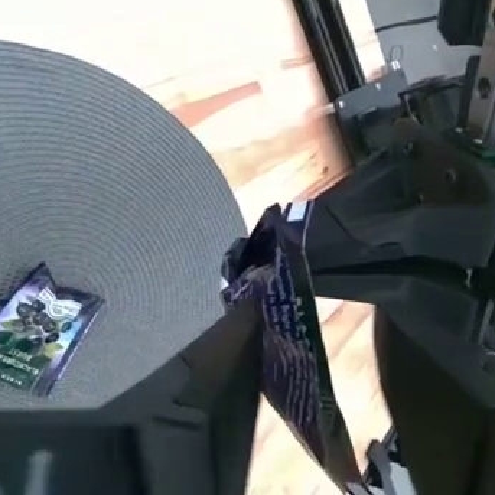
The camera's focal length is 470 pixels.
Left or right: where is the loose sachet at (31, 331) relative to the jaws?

left

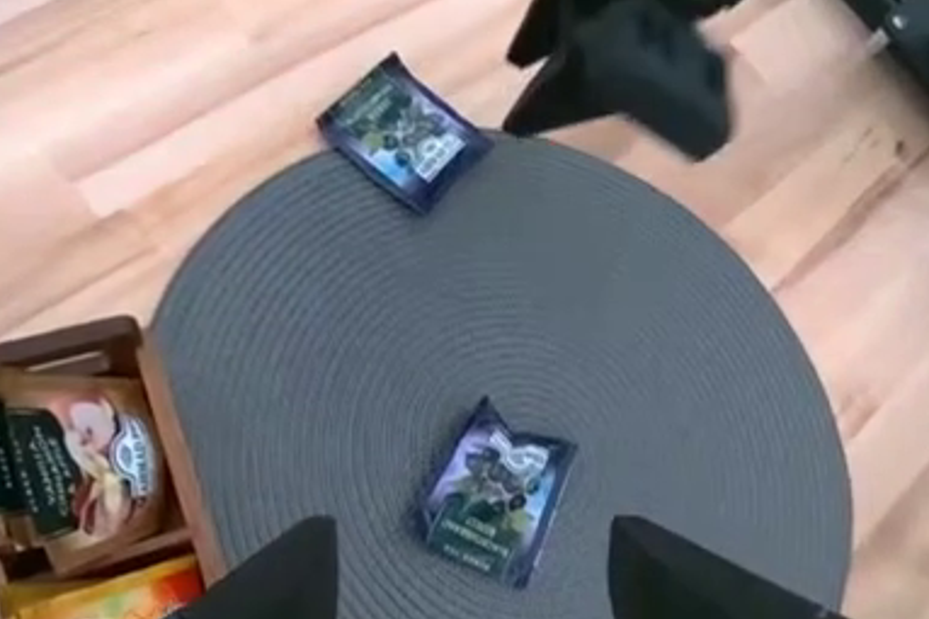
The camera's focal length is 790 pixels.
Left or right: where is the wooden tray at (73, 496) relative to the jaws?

left

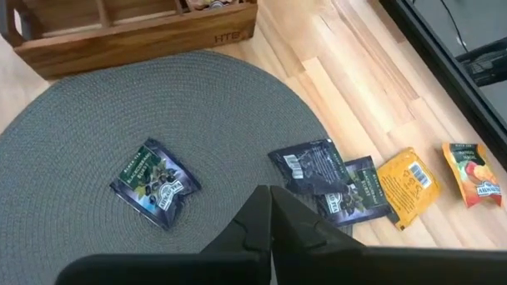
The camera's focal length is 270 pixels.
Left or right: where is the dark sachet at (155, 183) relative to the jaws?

left

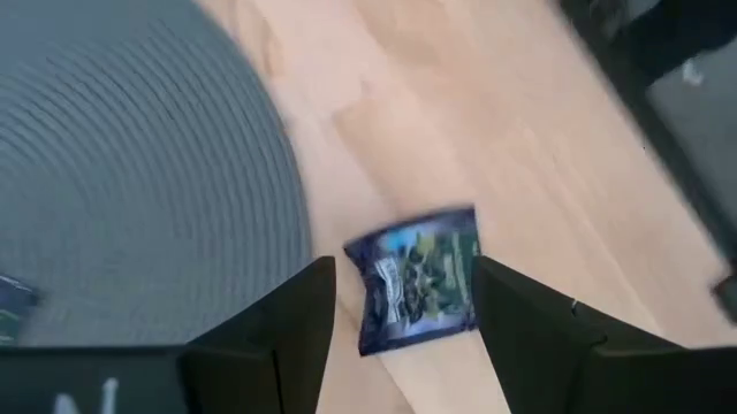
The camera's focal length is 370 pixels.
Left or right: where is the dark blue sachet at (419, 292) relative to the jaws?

right

